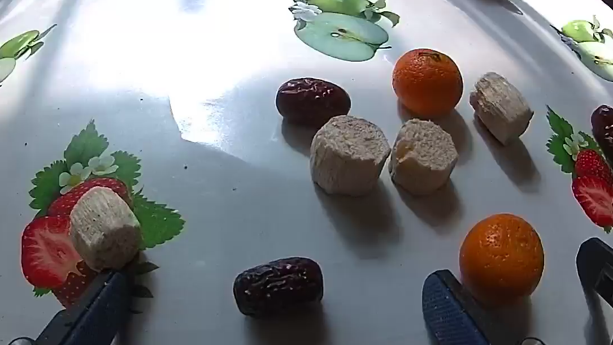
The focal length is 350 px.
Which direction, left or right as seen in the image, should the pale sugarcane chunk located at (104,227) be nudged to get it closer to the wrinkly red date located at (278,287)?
right
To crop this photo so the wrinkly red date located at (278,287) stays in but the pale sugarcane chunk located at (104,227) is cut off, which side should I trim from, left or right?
left
